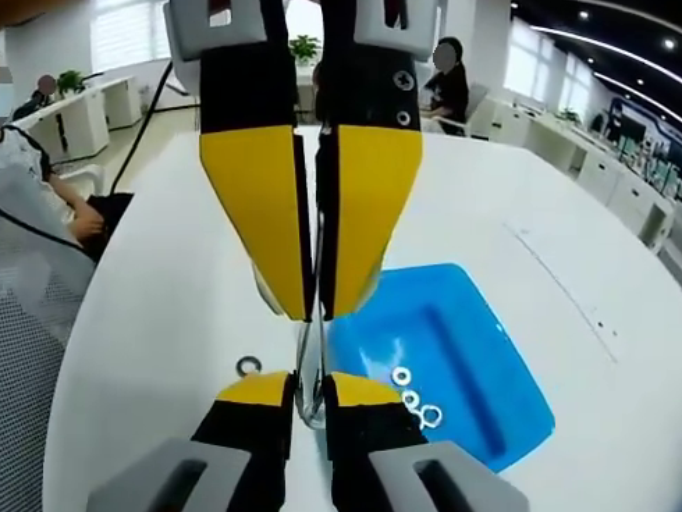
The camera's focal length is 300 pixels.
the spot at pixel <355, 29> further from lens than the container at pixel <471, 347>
no
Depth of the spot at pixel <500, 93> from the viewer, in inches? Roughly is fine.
143 inches
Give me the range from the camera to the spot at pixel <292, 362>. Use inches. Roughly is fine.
8 inches
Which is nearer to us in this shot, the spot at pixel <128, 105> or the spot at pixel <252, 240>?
the spot at pixel <252, 240>
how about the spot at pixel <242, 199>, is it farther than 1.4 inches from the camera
yes
